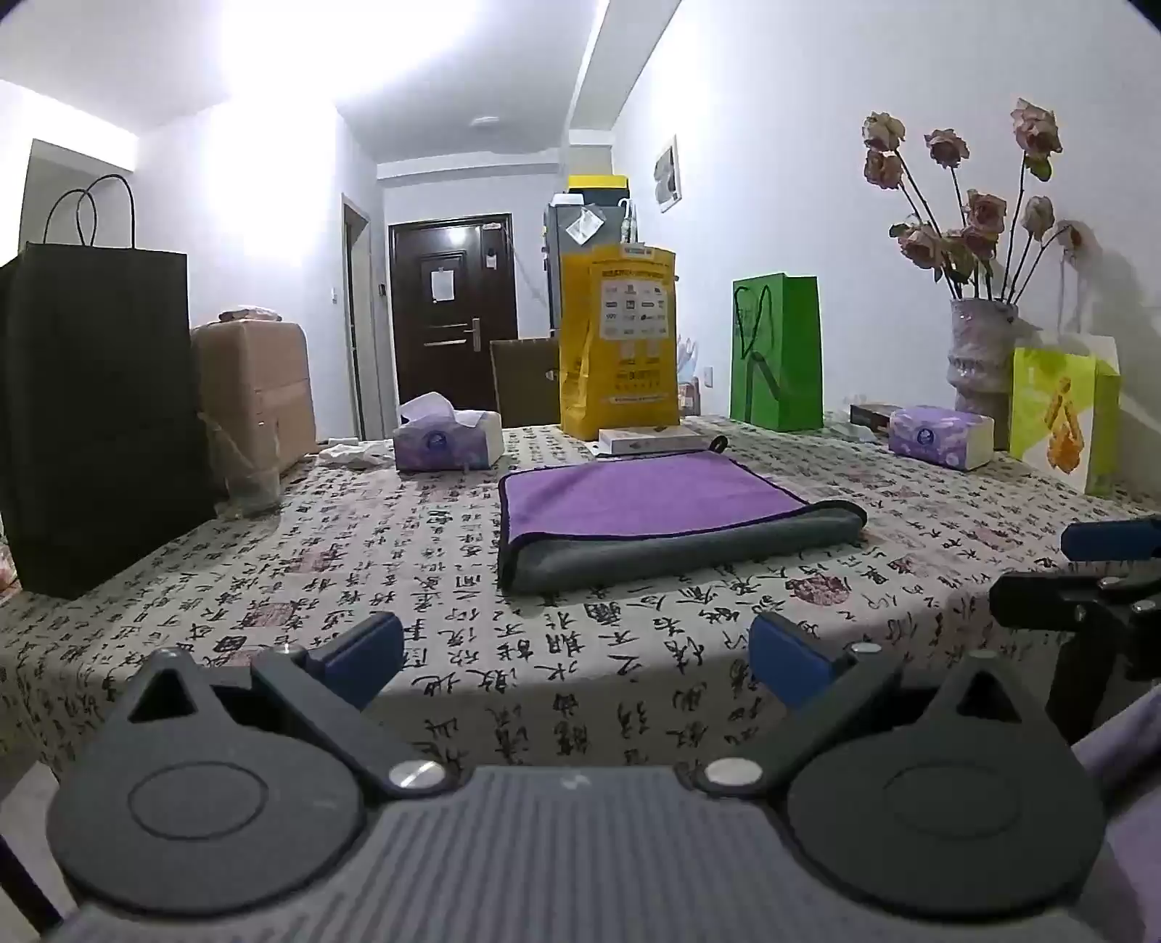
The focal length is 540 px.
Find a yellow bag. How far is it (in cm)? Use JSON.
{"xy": [616, 342], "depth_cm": 80.0}
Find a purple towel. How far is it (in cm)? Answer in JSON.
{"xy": [645, 501], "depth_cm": 52.0}
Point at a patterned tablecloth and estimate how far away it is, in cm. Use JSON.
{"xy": [407, 581], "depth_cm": 37.6}
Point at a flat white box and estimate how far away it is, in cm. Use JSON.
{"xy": [649, 439], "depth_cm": 73.3}
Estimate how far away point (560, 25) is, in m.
2.18
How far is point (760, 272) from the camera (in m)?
1.67
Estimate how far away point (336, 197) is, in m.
3.06
